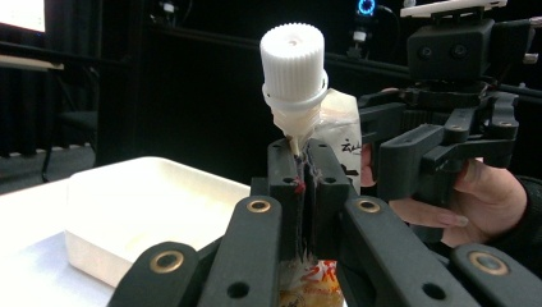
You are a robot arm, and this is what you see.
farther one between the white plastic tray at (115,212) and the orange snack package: white plastic tray
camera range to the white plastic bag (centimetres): 13.7
